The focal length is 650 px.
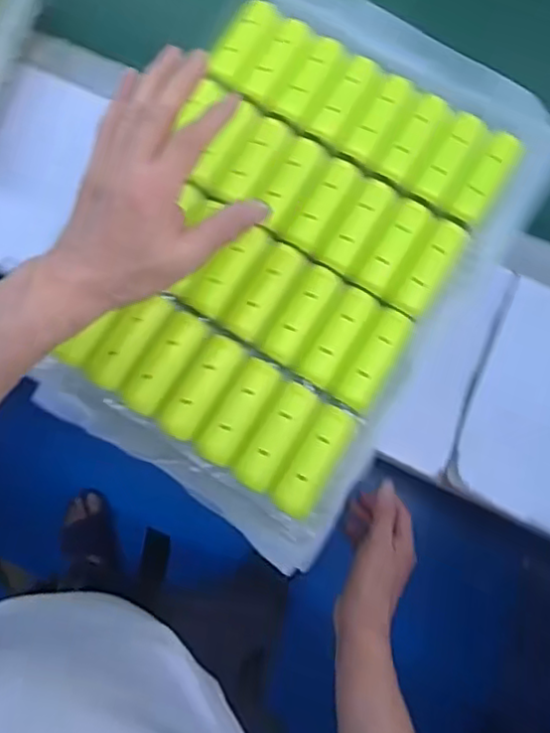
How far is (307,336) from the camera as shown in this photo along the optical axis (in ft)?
1.537

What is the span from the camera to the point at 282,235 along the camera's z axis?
0.478 metres

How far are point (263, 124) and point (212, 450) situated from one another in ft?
0.813

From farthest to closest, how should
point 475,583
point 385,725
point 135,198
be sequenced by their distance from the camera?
point 475,583 → point 385,725 → point 135,198

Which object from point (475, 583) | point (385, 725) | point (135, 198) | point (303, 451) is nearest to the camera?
point (135, 198)

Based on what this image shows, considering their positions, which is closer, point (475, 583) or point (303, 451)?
point (303, 451)

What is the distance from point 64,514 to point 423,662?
0.902 m

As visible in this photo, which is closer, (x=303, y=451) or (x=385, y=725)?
(x=303, y=451)

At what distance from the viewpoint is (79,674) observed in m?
0.422

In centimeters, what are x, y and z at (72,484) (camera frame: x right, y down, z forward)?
(-45.1, 25.0, 153.2)

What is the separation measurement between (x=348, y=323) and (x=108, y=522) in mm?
1181

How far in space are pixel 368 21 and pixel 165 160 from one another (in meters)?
0.242

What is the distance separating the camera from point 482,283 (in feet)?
2.313

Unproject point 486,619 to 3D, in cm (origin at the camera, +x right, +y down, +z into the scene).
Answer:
(45.5, 52.3, 148.2)

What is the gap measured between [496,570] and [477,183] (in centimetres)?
117.7

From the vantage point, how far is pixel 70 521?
1526 mm

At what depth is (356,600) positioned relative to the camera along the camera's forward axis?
0.639 metres

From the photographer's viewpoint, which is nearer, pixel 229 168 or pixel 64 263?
pixel 64 263

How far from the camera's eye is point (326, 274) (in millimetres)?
475

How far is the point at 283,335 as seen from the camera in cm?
46.9

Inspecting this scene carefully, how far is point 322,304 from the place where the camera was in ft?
1.544

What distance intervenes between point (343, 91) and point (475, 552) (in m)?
1.271

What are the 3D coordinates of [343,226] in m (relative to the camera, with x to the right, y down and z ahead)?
(0.052, -0.106, 0.474)
